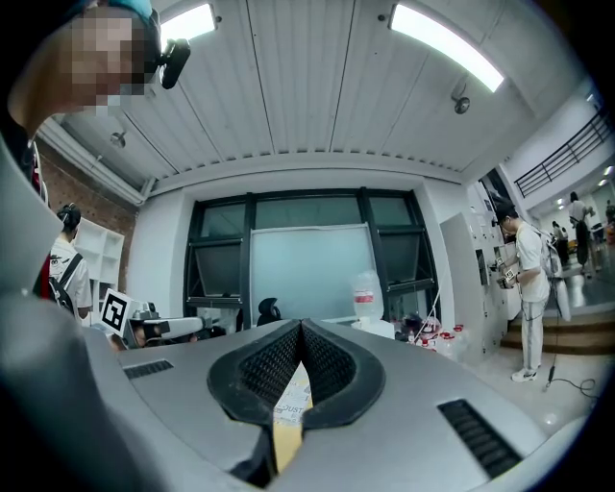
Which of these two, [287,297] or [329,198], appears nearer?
[287,297]

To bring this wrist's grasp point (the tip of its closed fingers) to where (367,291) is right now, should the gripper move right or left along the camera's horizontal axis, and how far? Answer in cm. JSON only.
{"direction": "right", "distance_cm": 56.2}

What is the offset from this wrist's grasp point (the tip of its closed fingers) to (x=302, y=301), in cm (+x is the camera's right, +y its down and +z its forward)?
(-1.2, 63.7, 161.5)

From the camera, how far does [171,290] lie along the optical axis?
4.557 feet

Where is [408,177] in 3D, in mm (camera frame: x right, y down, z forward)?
(1628, -1059, 1829)

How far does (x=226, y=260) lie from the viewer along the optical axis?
1870mm

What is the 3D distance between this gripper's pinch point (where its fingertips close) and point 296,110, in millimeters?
1811

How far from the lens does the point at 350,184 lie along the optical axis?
2.029 m

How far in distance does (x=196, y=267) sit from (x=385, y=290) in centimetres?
264.9

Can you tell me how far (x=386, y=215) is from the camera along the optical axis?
215.6 centimetres

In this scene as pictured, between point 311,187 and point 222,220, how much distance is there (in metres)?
1.478

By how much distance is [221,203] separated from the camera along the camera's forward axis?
2094 millimetres

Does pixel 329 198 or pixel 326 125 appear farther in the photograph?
pixel 329 198

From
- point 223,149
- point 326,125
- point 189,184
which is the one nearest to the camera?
point 326,125

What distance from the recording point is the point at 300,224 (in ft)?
6.834

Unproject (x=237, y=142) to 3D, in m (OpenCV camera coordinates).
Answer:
(-0.818, -1.279, 1.483)

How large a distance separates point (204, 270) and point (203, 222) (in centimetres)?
80.0

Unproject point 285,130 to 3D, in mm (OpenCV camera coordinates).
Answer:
(-206, -1334, 1405)

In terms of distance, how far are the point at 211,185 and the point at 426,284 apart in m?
3.374

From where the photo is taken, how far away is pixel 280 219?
82.81 inches

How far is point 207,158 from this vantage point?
1606 millimetres

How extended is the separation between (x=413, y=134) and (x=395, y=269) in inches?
75.98

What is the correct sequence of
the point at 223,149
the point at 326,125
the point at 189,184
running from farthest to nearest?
the point at 189,184 > the point at 223,149 > the point at 326,125

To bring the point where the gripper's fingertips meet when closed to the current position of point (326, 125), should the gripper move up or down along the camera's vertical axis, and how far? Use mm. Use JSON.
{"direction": "up", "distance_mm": 1432}

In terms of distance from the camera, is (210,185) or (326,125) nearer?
(326,125)

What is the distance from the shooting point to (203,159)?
1602 mm

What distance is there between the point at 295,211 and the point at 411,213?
77.96 inches
